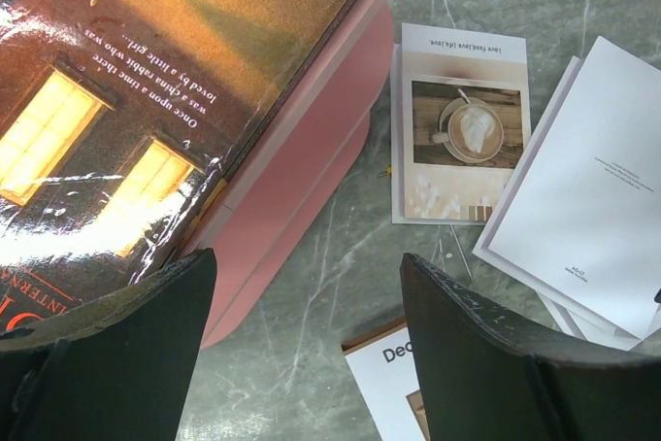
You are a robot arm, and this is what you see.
In this photo, the way the plain white book located at <611, 193> must go, left or right, to reach the coffee-photo book located at <462, 105> is left.
In image terms, the vertical direction the plain white book located at <611, 193> must move to reach the coffee-photo book located at <462, 105> is up.
